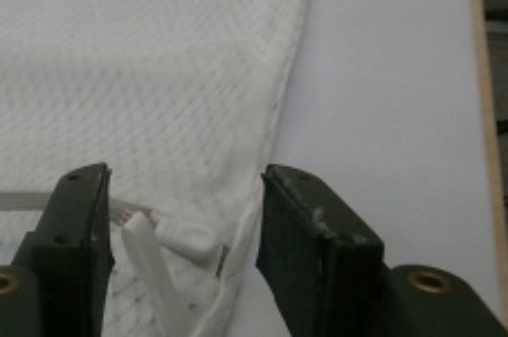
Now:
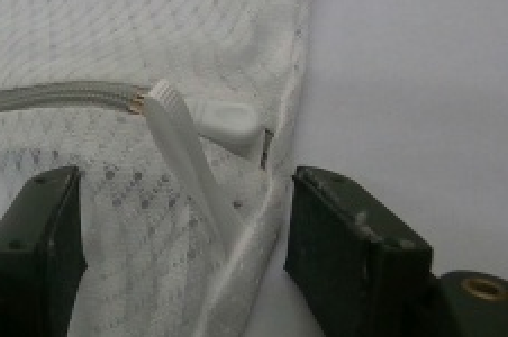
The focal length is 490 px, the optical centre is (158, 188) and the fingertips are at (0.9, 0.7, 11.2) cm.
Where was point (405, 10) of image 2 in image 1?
[349, 154]
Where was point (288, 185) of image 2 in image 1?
[238, 291]
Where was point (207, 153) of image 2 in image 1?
[171, 266]
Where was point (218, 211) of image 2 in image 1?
[175, 311]
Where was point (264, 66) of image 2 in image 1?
[229, 193]
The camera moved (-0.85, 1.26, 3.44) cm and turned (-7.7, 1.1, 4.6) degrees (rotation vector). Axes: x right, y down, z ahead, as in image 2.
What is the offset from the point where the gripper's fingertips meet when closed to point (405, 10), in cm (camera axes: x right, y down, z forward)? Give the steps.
Match in image 1: (349, 154)
Lens distortion: small
Without the rotation = (349, 154) rotated by (7.7, -1.1, -4.6) degrees = (336, 72)
Disparity in x = 336 - 405 = -69 px
Pixels from centre = 336 - 158 = 178 px
Depth = (focal length · move right - pixels from centre · move ahead) / disparity = (490 · (-0.85) - 178 · 3.44) / (-69) = (-416.5 - 612.32) / (-69) = -1028.82 / (-69) = 14.9 cm
Right of the camera = (x - centre x) · depth / focal length = (405 - 158) · 14.9 / 490 = 7.5 cm
Down from the camera = (y - centre y) · depth / focal length = (10 - 188) · 14.9 / 490 = -5.4 cm
From the fingertips = (right, down, depth) - fingertips = (7.5, -5.4, 14.9) - (0.9, 0.7, 11.2) = (6.6, -6.1, 3.7) cm
Between the fingers? no
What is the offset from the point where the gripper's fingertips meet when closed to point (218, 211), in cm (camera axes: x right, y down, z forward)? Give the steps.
Match in image 1: (175, 311)
Lens distortion: small
Without the rotation = (175, 311) rotated by (7.7, -1.1, -4.6) degrees = (172, 242)
Disparity in x = 172 - 218 = -46 px
Pixels from centre = 172 - 158 = 14 px
Depth = (focal length · move right - pixels from centre · move ahead) / disparity = (490 · (-0.85) - 14 · 3.44) / (-46) = (-416.5 - 48.16) / (-46) = -464.66 / (-46) = 10.1 cm
Right of the camera = (x - centre x) · depth / focal length = (218 - 158) · 10.1 / 490 = 1.2 cm
Down from the camera = (y - centre y) · depth / focal length = (211 - 188) · 10.1 / 490 = 0.5 cm
From the fingertips = (right, down, depth) - fingertips = (1.2, 0.5, 10.1) - (0.9, 0.7, 11.2) = (0.3, -0.2, -1.1) cm
Between the fingers? yes
